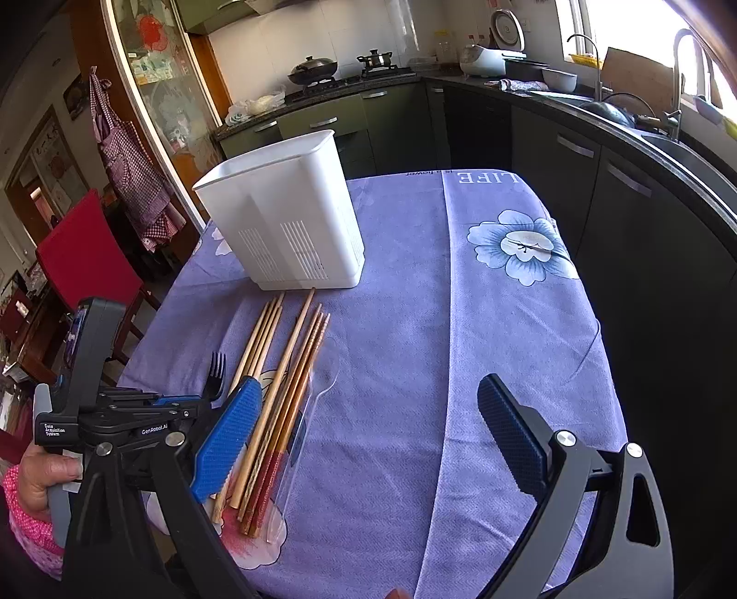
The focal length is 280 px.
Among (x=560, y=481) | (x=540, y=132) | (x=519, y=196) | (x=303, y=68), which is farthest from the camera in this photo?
(x=303, y=68)

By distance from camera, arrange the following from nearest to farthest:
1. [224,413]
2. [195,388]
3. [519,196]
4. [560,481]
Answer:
[560,481] < [224,413] < [195,388] < [519,196]

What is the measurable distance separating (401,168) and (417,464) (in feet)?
5.85

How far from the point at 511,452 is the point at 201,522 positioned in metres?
0.09

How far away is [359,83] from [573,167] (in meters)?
1.30

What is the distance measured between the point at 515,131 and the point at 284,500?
103.6 centimetres

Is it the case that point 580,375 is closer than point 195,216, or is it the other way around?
point 580,375

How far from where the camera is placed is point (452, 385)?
8.25 inches

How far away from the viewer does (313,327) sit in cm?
27.8

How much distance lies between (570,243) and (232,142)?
172.6 cm

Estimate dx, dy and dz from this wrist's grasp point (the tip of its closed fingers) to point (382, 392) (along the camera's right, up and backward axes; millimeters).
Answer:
(12, -35, -91)

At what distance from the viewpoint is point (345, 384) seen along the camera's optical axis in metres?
0.23

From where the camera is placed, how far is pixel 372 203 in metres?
0.41

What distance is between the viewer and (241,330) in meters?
0.30

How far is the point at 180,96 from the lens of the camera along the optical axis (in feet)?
3.12

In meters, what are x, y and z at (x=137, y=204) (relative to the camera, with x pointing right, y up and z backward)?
(-1.022, 0.445, -0.898)

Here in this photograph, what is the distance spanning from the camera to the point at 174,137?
0.95 metres

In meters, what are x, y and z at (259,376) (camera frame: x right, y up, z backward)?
(-0.103, -0.070, -0.256)

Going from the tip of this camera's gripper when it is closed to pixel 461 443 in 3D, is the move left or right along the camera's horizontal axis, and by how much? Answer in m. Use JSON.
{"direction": "right", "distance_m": 0.068}

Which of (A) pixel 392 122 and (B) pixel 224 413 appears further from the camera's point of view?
(A) pixel 392 122

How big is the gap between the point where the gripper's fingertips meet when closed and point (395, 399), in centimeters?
9.6

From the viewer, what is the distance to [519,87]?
0.63m

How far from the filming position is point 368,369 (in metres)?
0.24

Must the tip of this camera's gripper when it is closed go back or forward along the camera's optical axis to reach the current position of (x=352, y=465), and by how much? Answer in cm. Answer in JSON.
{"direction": "forward", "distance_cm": 5.7}

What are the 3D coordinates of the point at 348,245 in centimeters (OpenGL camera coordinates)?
(-1.7, 5.6, -26.8)

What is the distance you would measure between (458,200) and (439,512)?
1.238ft

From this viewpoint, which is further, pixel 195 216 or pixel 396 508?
pixel 195 216
